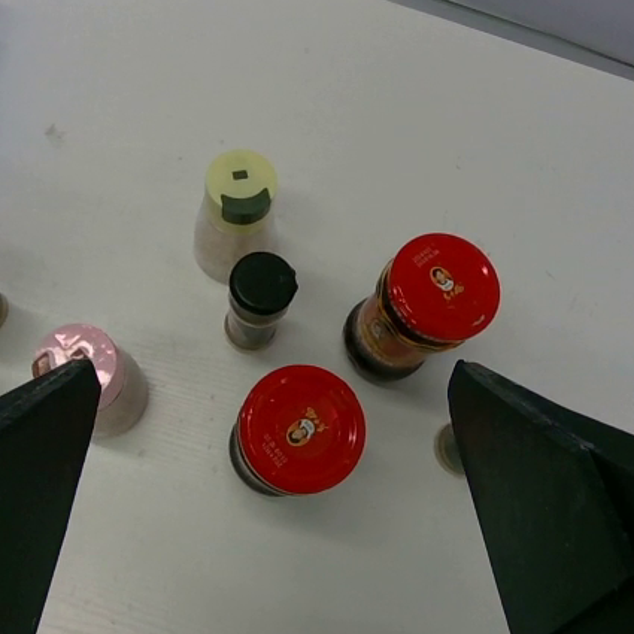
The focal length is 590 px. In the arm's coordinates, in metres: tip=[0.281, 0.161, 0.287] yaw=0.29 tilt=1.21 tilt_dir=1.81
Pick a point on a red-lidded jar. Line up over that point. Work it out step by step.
Red-lidded jar: at (296, 445)
Spot straight below the gripper: (238, 438)
Offset right in the picture ≈ 0.029 m
Offset up in the picture ≈ -0.004 m
Picture right, in the arm's axes = (cos(yaw), sin(yaw)) = (cos(0.29), sin(0.29)) = (0.958, 0.286)
Picture up, in the arm's axes = (-sin(yaw), cos(yaw)) = (-0.286, 0.958)
Move = offset right × picture right + offset up × picture up = 0.029 × (0.958, 0.286) + (-0.004) × (-0.286, 0.958) = (0.029, 0.004) m
Target = tip + move = (0.281, 0.161) + (0.029, 0.004) = (0.310, 0.165) m
Distance to move = √(0.029² + 0.004²) = 0.029 m
Lined up to begin with (within 0.02 m)? 0.029 ≥ 0.02, so no
